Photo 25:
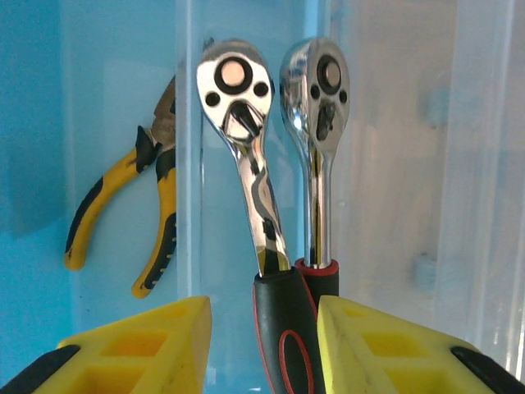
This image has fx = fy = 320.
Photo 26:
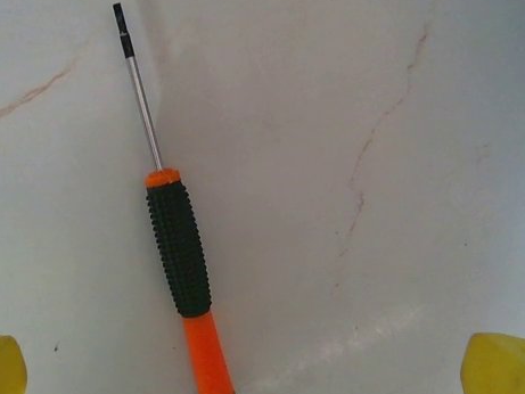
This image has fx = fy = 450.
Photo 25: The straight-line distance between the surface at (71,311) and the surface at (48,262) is 42 millimetres.
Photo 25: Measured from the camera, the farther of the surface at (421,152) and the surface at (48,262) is the surface at (421,152).
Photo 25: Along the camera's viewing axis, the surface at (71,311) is 203 millimetres out.
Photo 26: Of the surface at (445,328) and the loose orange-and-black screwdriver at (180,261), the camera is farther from the surface at (445,328).
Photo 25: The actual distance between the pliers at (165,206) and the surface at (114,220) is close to 36 millimetres.
